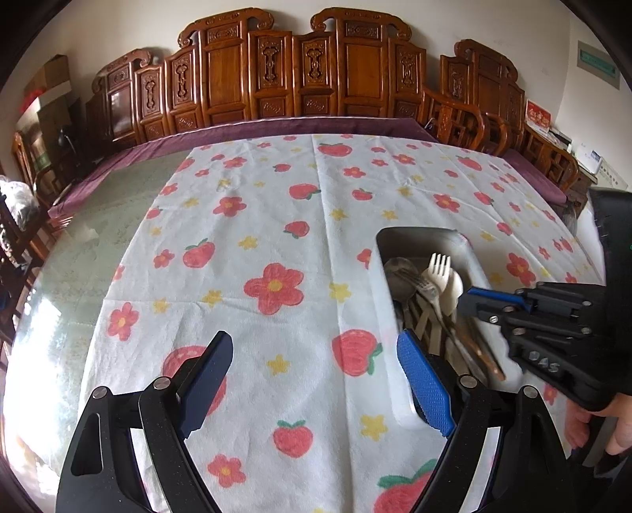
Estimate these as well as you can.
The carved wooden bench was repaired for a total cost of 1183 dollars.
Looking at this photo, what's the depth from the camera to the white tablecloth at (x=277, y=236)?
~32.6 cm.
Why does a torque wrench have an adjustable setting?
It lets the user tighten a fastener to a chosen torque without overtightening it.
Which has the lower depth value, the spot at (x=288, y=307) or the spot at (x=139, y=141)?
The spot at (x=288, y=307).
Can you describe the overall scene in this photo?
A table covered with a printed cloth stands in a room, with a container of utensils on it. Carved wooden seating lines the wall behind, and black gripper parts reach in from the bottom and right. Part of a hand is also visible at the right edge.
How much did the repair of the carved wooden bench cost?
1183 dollars
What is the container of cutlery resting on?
It is resting on a white cloth printed with fruit and flowers.
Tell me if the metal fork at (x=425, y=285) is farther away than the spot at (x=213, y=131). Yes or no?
No.
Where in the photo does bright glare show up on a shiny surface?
On the left side
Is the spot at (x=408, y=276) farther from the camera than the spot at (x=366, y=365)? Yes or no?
Yes.
